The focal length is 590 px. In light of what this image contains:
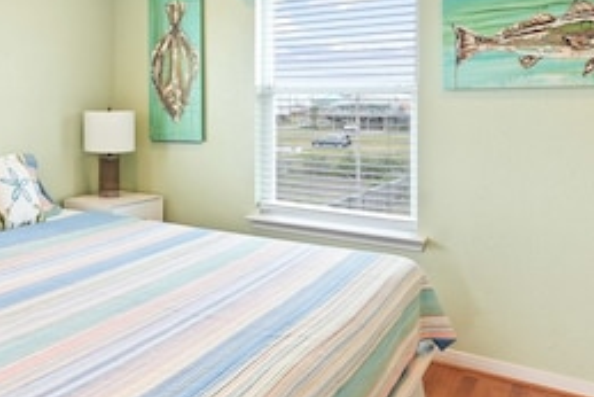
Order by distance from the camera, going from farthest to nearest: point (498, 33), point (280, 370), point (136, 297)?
point (498, 33) → point (136, 297) → point (280, 370)

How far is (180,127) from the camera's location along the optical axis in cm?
397

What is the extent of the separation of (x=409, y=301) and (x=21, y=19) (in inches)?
105

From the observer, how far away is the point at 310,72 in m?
3.66

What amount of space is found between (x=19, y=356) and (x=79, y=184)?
106 inches

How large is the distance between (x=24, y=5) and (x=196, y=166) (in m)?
1.56

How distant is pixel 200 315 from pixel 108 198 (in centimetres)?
225

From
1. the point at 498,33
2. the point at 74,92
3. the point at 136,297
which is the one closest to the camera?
the point at 136,297

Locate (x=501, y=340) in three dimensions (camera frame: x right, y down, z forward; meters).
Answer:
(0.93, 0.66, 3.43)

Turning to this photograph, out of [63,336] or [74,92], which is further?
[74,92]

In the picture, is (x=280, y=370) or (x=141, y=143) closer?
(x=280, y=370)

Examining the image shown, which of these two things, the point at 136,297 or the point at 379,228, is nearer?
the point at 136,297

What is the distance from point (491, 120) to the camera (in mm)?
3283

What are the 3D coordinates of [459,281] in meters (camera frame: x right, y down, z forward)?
(0.77, 0.39, 3.47)

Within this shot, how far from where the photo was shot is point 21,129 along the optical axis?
11.2ft

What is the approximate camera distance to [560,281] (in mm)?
3290

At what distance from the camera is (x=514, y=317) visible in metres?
3.39

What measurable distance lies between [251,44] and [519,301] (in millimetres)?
1987

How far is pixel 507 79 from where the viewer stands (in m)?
3.20

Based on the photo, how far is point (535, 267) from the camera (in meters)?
3.32

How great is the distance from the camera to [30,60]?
3.40m

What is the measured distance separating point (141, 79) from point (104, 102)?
13.3 inches

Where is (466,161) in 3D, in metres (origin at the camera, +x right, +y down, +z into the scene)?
(0.81, -0.22, 3.37)
